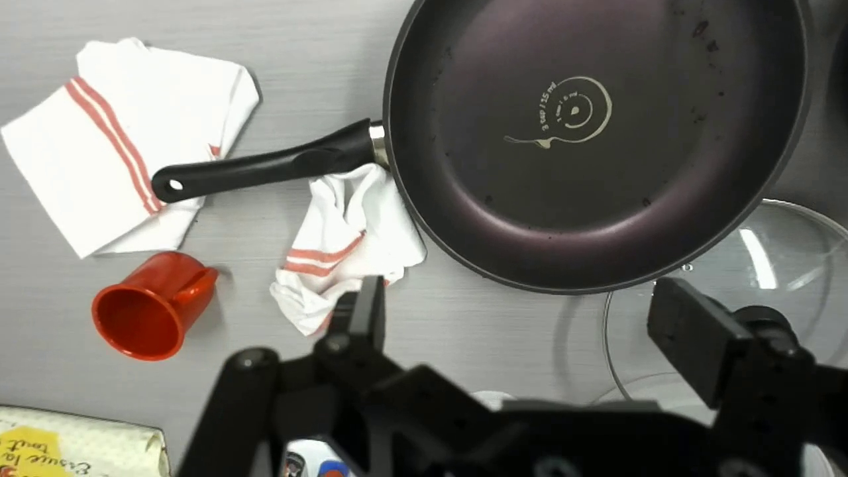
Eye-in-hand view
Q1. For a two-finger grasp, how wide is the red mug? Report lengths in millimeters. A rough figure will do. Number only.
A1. 76

